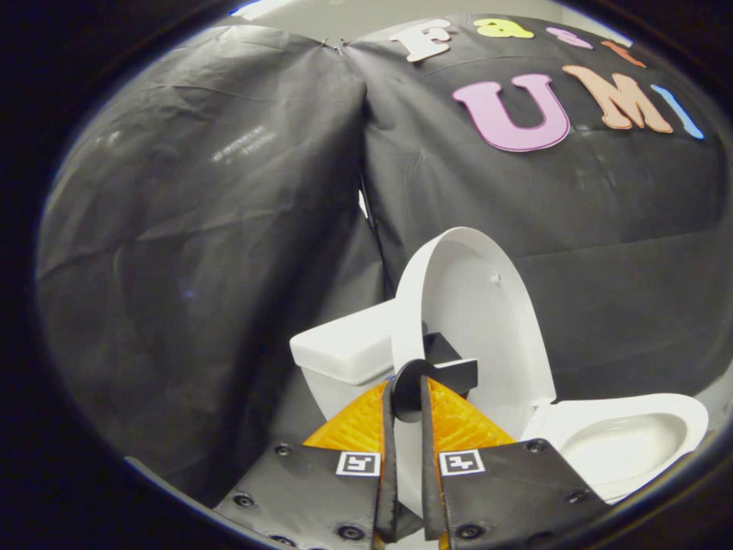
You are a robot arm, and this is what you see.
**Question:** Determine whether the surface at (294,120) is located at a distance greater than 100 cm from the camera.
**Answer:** no

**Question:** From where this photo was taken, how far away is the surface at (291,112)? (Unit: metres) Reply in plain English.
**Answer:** From the lens, the surface at (291,112) is about 0.483 m away.

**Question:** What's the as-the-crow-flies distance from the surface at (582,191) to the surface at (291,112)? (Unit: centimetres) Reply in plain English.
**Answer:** Between the surface at (582,191) and the surface at (291,112), the distance is 74.6 cm.

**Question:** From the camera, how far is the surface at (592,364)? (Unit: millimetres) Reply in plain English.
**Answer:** The camera sees the surface at (592,364) at a depth of 432 mm.

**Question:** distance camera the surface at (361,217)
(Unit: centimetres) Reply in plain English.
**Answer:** The surface at (361,217) lies at roughly 64.5 cm from the camera.

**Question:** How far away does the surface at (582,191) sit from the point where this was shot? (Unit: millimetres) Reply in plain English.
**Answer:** Measured from the camera, the surface at (582,191) is 413 mm away.

